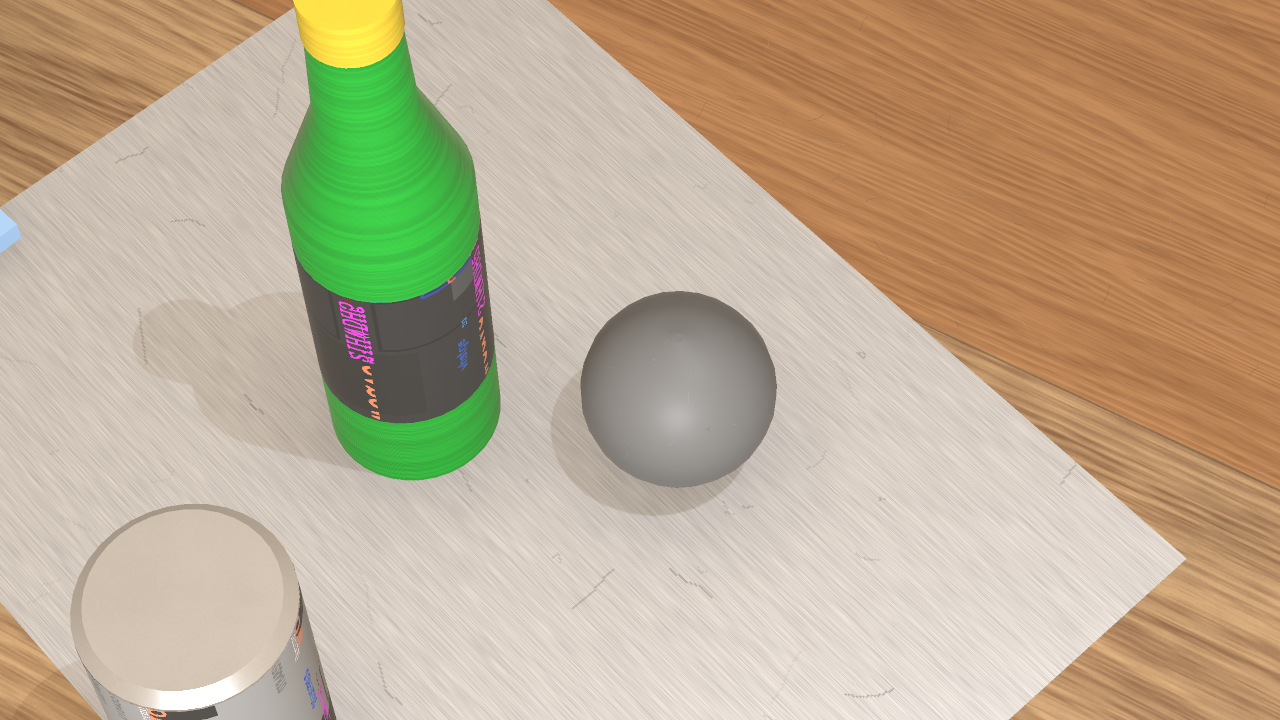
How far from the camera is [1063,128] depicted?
6.987 ft

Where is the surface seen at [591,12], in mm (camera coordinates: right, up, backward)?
(-41, 292, -2198)

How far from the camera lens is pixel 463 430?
89.4 centimetres

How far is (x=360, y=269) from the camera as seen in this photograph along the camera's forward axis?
2.611 ft

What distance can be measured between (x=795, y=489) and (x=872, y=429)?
0.120 ft

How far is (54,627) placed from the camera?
2.894ft

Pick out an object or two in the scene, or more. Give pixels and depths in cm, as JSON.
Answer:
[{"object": "bottle", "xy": [389, 250], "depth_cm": 79.0}]

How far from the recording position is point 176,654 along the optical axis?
742mm

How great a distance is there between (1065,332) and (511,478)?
3.877 ft

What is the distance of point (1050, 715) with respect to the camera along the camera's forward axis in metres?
0.862

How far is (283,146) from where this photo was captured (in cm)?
98.5

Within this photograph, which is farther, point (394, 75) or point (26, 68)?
point (26, 68)

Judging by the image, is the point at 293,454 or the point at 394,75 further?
the point at 293,454

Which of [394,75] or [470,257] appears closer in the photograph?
[394,75]

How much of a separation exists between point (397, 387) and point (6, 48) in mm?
261

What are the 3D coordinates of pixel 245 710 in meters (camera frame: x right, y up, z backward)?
(-0.113, -0.101, -0.751)

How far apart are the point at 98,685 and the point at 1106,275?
1418mm

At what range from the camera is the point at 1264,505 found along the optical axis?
0.901 m
